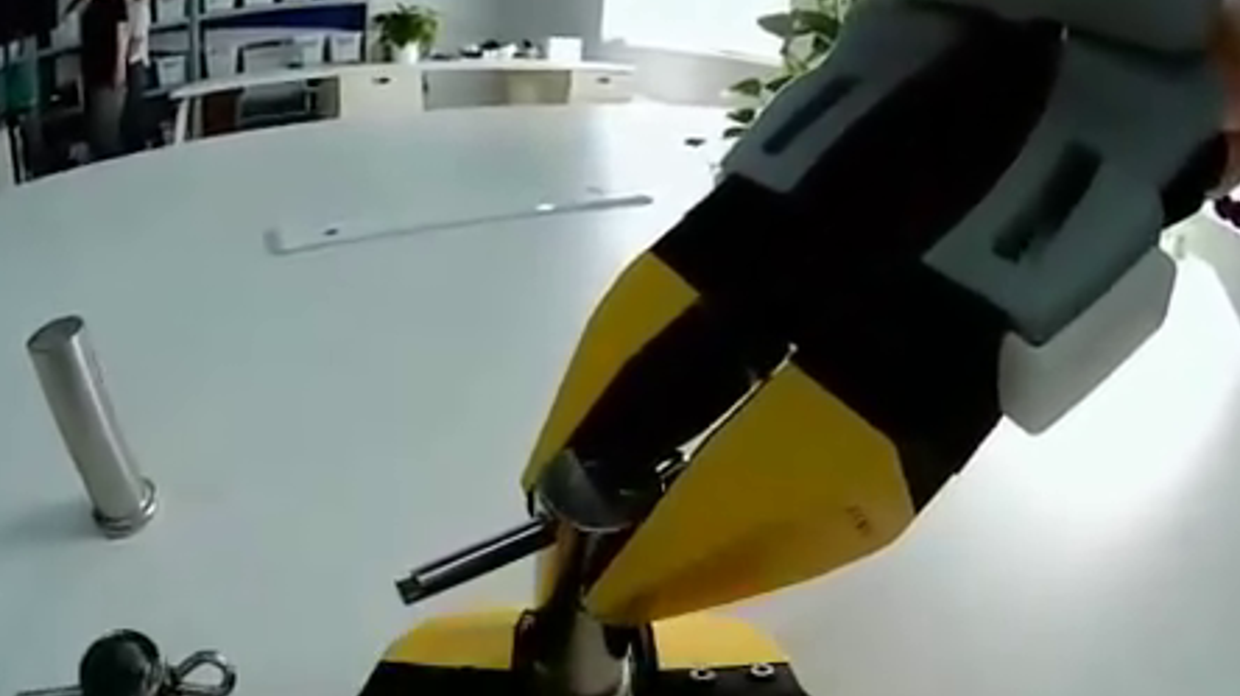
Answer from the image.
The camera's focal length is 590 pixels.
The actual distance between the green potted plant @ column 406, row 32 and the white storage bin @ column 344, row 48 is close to 200.5 cm.
